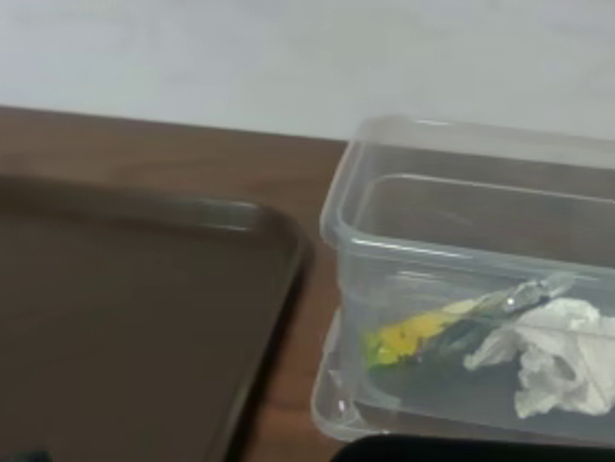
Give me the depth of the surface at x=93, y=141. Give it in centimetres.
60.6
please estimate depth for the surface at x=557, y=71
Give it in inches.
21.7
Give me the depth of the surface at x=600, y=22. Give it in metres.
0.527
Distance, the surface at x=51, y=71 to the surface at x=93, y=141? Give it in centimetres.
8.8
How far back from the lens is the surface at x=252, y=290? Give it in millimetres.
421
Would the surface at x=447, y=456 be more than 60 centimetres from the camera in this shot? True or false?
False
